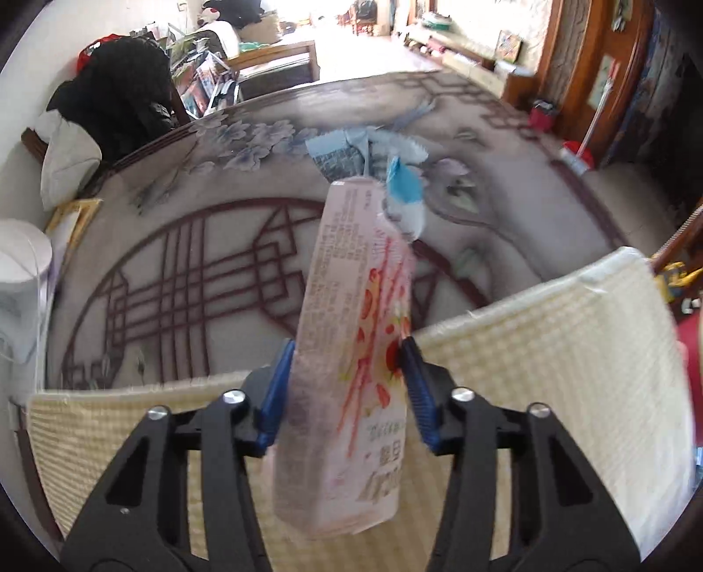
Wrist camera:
Prompt: Compare the depth of the patterned table @ 198,272 and pixel 469,119; which is closer to the camera?
Response: The patterned table @ 198,272

Prompt: The yellow checked cushion @ 549,374 and the pink snack box @ 351,353: which of them is farther from the lens?
Response: The yellow checked cushion

Prompt: Depth of the crumpled blue packet @ 347,152 from the viewer?
Response: About 12.9 cm

